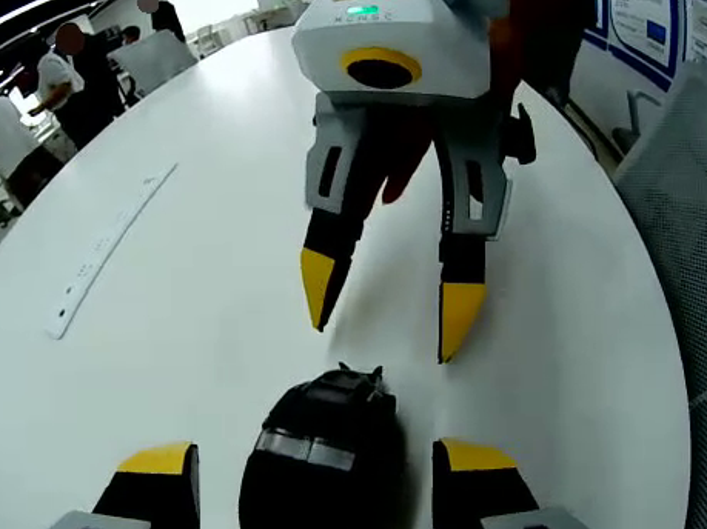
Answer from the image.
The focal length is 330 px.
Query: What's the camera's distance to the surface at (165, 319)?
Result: around 23.6 cm
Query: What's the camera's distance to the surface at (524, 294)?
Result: around 21.0 cm
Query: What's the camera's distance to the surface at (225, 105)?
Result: around 55.9 cm
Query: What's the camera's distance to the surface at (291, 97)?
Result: around 51.2 cm
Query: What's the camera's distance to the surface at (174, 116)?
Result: around 59.6 cm
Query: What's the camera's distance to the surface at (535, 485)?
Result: around 13.0 cm
